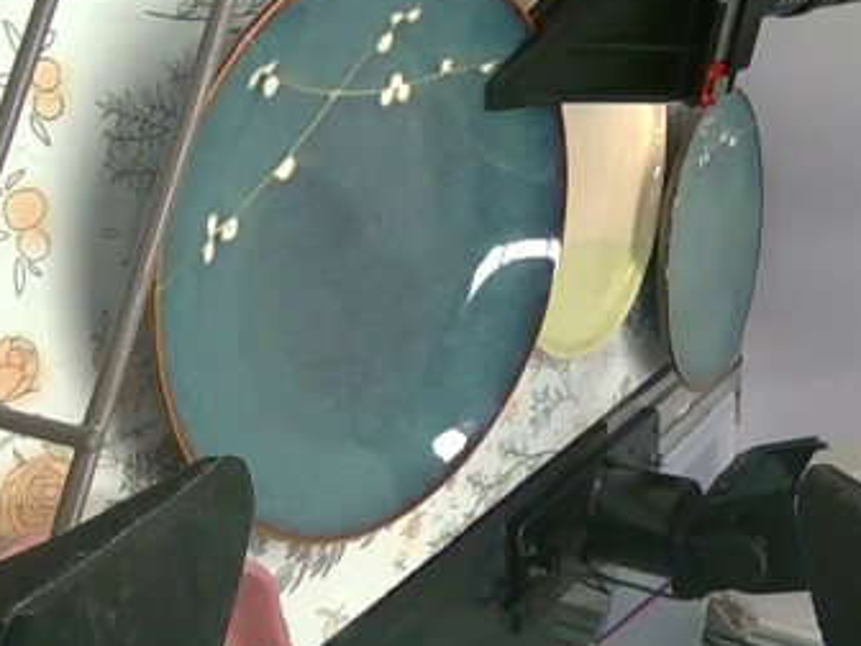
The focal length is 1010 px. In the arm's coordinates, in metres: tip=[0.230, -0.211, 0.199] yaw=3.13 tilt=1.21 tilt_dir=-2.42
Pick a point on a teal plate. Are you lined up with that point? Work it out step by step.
Teal plate: at (367, 237)
Going straight down, the gripper lands at: (21, 400)
Offset right in the picture ≈ 0.180 m
Offset up in the picture ≈ 0.019 m
Picture right, in the arm's axes = (cos(yaw), sin(yaw)) = (cos(3.13), sin(3.13)) = (-1.000, 0.012)
Picture up, in the arm's axes = (-sin(yaw), cos(yaw)) = (-0.012, -1.000)
Move = offset right × picture right + offset up × picture up = 0.180 × (-1.000, 0.012) + 0.019 × (-0.012, -1.000) = (-0.180, -0.017) m
New position = tip + move = (0.230, -0.211) + (-0.180, -0.017) = (0.050, -0.228) m
Length of the move = √((-0.180)² + (-0.017)²) = 0.181 m
Lined up (within 0.02 m)? 0.181 ≥ 0.02, so no
